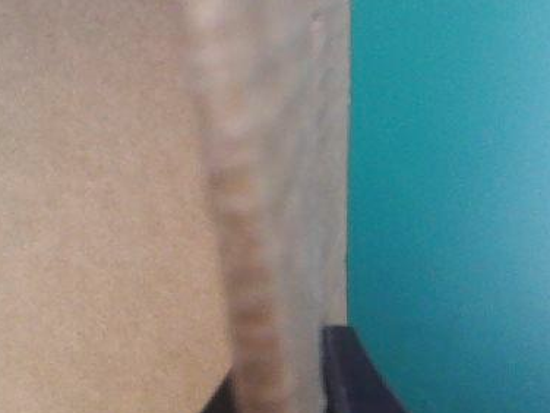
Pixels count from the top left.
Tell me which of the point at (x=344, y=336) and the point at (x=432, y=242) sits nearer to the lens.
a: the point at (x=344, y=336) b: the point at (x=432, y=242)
a
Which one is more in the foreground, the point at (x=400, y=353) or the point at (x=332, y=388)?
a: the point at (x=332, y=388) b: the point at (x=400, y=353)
a
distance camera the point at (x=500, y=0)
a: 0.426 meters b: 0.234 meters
a
